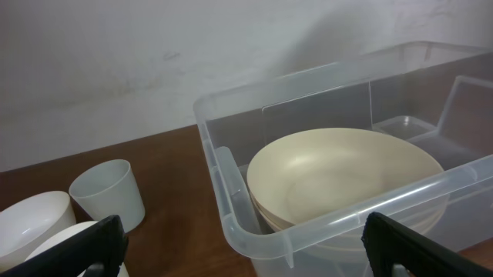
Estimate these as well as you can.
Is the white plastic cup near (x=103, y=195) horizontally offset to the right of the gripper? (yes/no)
No.
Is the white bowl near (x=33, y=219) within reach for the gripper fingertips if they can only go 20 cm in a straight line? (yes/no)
No.
